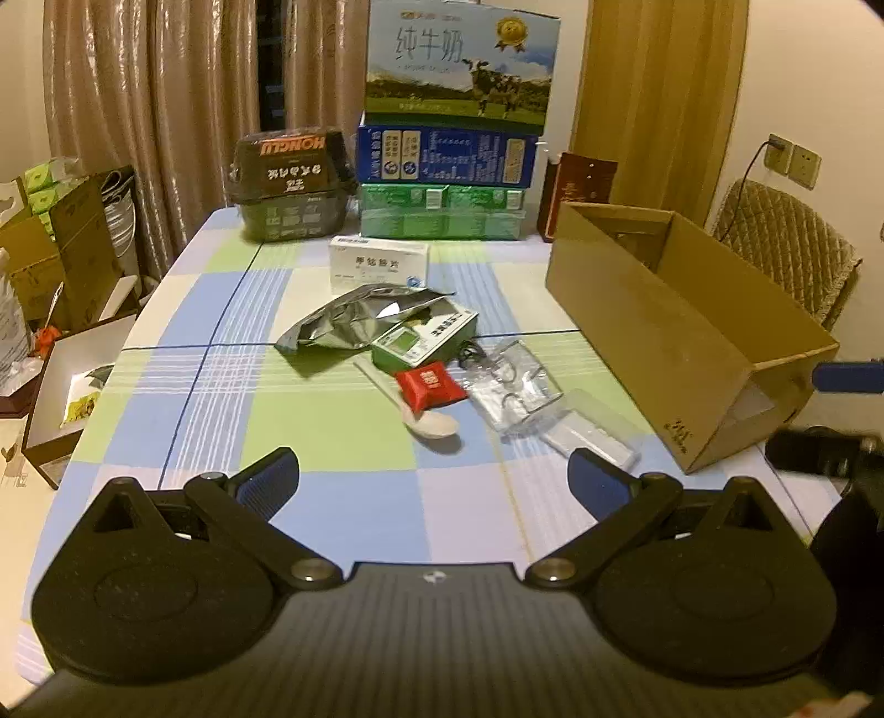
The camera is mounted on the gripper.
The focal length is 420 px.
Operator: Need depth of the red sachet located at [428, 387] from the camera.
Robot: Approximately 36.4 centimeters.
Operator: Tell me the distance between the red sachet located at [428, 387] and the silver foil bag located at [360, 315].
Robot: The distance is about 9.9 centimeters.
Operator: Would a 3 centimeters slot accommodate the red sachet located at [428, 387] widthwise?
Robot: no
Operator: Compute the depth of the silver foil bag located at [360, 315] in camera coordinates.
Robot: Roughly 39.5 centimeters.
